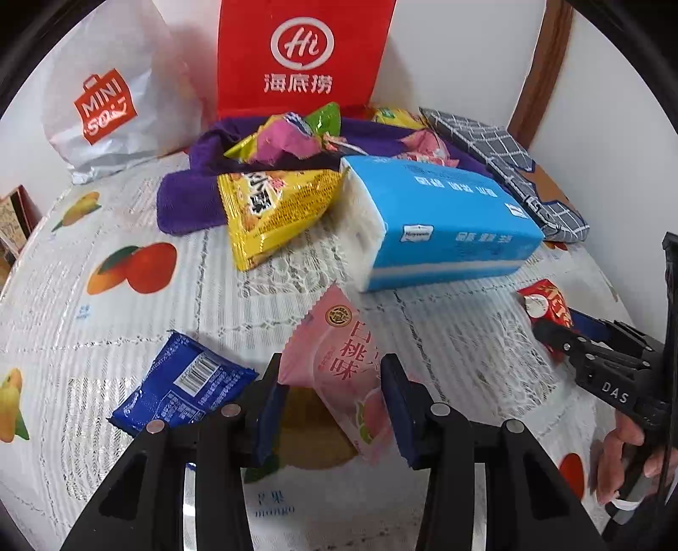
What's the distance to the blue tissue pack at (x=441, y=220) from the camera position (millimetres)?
131

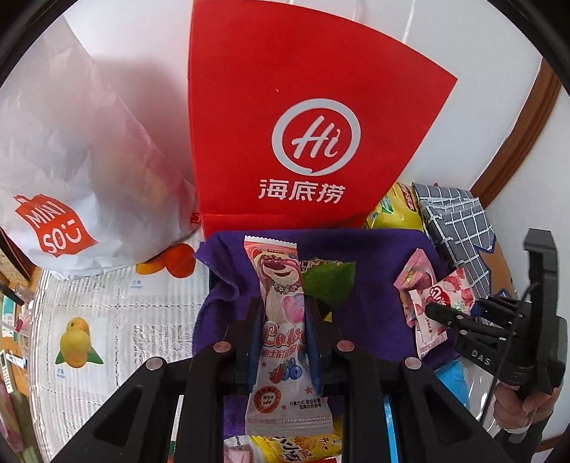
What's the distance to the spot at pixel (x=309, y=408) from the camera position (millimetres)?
76

